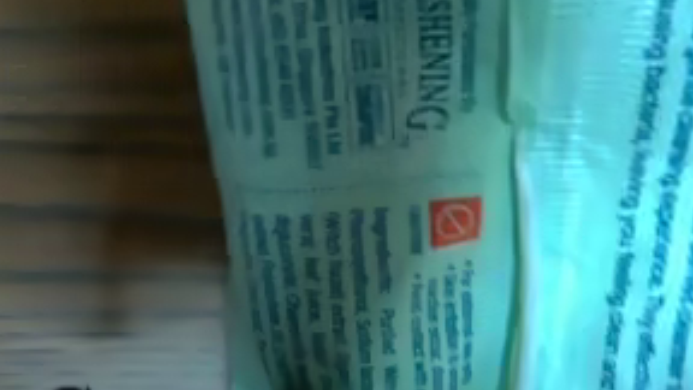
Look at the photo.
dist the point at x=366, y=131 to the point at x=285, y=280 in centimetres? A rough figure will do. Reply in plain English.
The point at x=366, y=131 and the point at x=285, y=280 are 2 centimetres apart.
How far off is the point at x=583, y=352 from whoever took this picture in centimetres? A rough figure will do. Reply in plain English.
In this image, the depth of the point at x=583, y=352 is roughly 11 centimetres.
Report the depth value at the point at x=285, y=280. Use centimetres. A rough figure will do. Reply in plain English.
From where the picture was taken, the point at x=285, y=280 is about 10 centimetres away.
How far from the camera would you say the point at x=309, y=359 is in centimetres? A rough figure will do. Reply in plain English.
Looking through the camera, the point at x=309, y=359 is about 10 centimetres away.
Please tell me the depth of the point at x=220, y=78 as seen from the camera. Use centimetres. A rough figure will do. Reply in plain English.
The point at x=220, y=78 is at a depth of 9 centimetres.
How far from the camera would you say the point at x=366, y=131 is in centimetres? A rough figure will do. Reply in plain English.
The point at x=366, y=131 sits 9 centimetres from the camera.
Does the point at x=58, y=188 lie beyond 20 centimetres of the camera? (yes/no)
no
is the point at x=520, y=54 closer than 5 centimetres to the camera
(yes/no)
no
